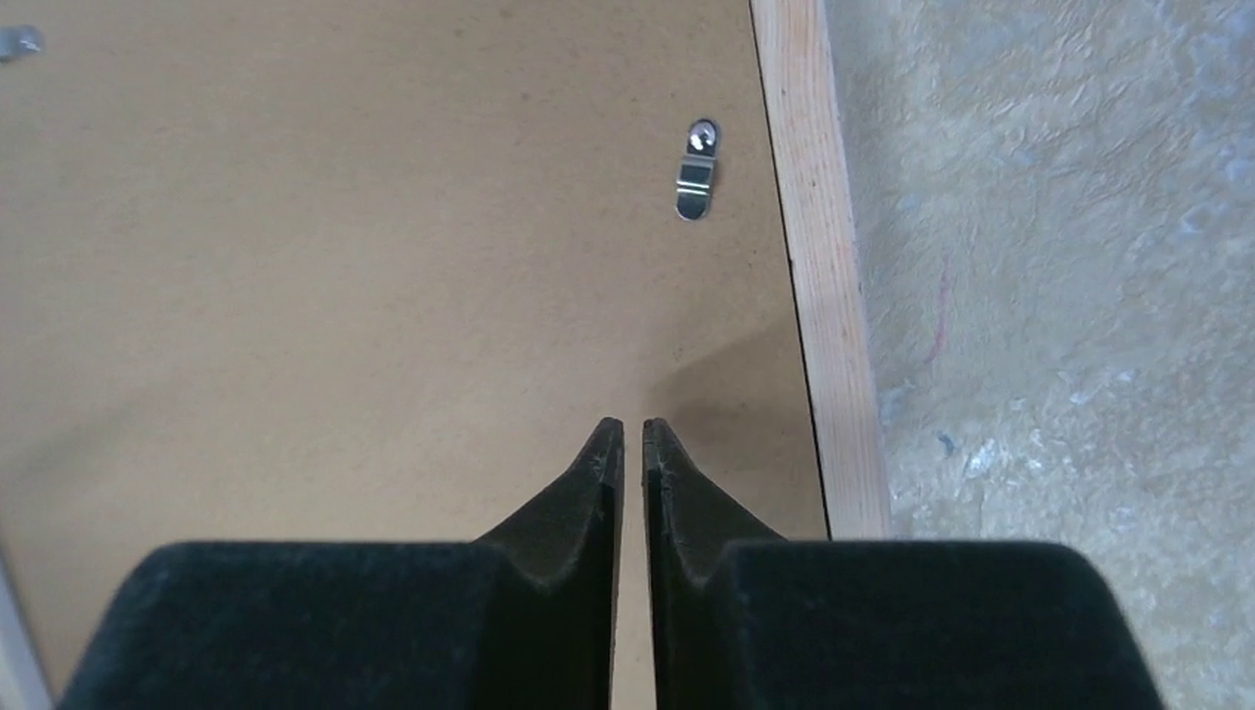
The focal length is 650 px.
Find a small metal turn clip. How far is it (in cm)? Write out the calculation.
Position in the image: (694, 181)
Edge pixels: (687, 220), (706, 119)
Span in pixels = √((706 − 687)² + (220 − 119)²) = 103 px
Actual span ≈ 2.6 cm
Distance from the camera = focal length × actual span / span in pixels = 650 × 2.6 / 103 = 16.4 cm
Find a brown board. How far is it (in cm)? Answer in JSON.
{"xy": [358, 272], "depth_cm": 19.5}
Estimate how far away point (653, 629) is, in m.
0.049
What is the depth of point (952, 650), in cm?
3.1
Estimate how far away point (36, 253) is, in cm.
22.1
